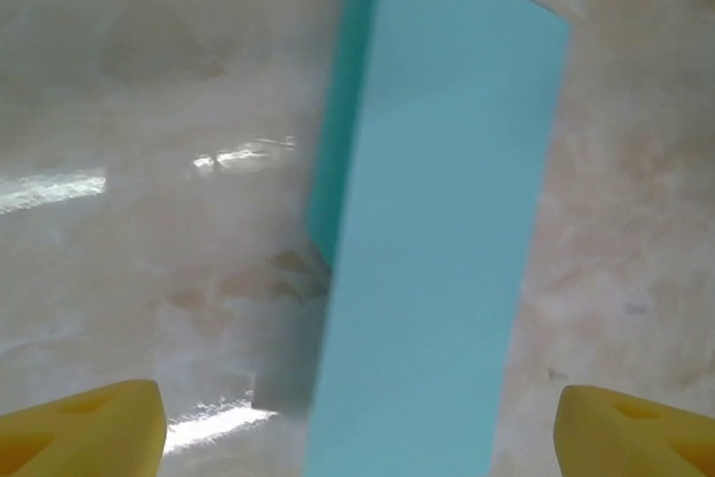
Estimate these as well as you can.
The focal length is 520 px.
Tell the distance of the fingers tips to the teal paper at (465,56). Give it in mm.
135 millimetres
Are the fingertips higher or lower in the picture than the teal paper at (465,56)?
lower
